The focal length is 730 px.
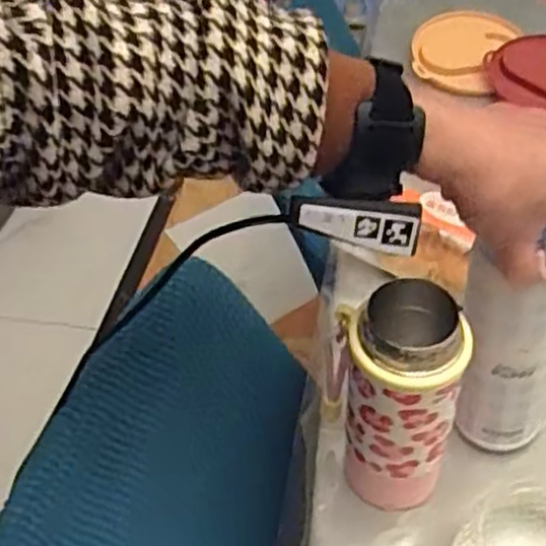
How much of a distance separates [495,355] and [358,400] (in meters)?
0.105

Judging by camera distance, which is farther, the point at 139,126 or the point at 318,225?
the point at 318,225

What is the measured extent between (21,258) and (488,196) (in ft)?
4.831

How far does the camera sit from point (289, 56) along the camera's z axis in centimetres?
32.5

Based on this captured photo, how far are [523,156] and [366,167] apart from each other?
0.279 feet

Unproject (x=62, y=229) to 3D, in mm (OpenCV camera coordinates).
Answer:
(-466, -97, 1636)

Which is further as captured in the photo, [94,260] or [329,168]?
[94,260]

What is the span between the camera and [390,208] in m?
0.385

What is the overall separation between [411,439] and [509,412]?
0.107 m

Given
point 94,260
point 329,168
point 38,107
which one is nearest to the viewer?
point 38,107

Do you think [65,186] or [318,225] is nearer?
[65,186]

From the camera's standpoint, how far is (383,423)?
1.529ft

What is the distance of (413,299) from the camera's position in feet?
1.510

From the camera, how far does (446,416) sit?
467 mm

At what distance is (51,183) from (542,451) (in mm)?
417

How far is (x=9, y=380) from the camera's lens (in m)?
1.638

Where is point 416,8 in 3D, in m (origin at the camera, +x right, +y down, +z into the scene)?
(0.238, -0.439, 1.183)

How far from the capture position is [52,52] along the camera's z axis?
29.2 cm

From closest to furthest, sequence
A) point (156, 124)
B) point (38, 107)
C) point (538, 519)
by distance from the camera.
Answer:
point (38, 107) < point (156, 124) < point (538, 519)

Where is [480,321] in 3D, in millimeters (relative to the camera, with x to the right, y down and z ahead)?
(136, 31, 482)

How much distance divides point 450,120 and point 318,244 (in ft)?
1.269

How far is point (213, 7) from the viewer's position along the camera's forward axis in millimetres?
316

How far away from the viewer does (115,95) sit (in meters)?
0.306
